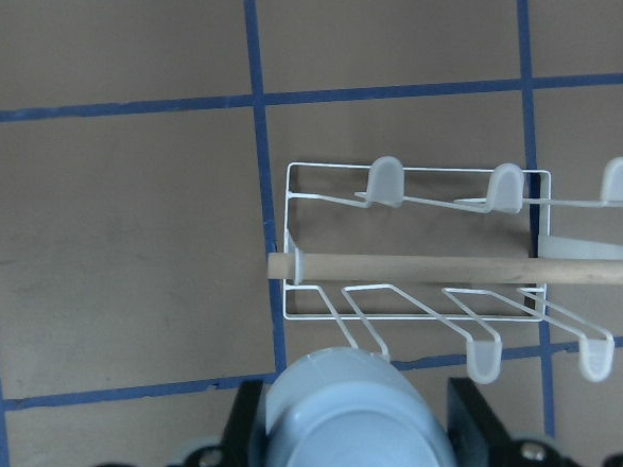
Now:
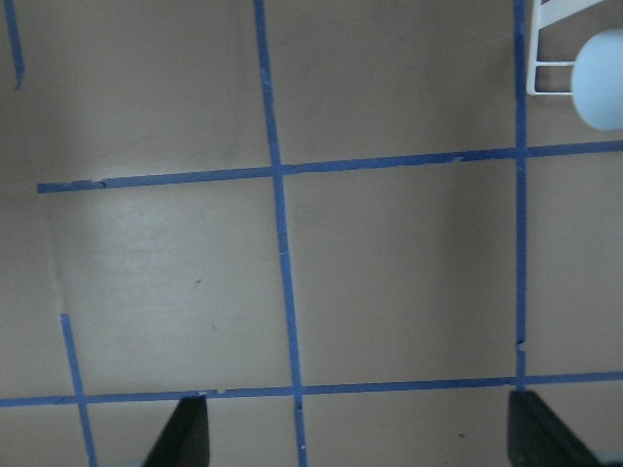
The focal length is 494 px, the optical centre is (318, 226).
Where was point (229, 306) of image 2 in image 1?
out of view
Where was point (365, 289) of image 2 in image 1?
out of view
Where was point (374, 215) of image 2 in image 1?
[119, 454]
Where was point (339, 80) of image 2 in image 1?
[72, 302]
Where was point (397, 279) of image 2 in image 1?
out of view
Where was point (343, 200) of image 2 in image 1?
[81, 437]
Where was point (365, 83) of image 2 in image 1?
[103, 305]
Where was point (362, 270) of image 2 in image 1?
out of view
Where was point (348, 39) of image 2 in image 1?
[81, 258]
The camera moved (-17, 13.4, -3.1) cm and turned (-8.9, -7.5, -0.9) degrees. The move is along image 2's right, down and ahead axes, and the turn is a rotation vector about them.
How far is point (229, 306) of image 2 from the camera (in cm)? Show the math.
In image 1: out of view, so can't triangulate
Depth ≈ 52.3 cm
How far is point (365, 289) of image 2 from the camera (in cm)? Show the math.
In image 1: out of view, so can't triangulate
Depth ≈ 51.1 cm
